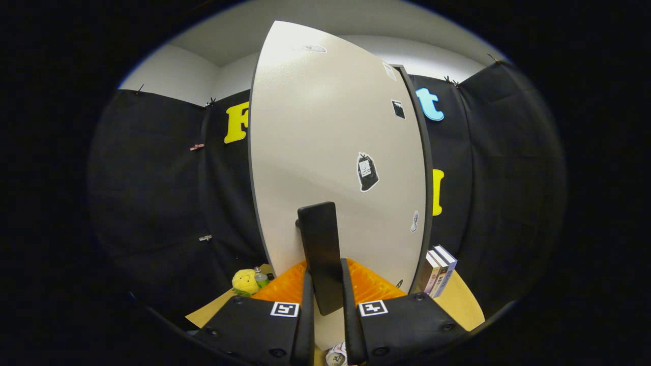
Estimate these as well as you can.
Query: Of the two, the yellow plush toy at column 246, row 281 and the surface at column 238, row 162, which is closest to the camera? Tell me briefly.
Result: That would be the yellow plush toy at column 246, row 281.
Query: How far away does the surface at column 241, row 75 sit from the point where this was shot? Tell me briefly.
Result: Depth: 0.900 m.
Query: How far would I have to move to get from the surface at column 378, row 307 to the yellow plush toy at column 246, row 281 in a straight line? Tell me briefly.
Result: I'd say 0.778 m.
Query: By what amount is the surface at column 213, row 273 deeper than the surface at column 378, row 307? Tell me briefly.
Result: 0.738 m more distance.
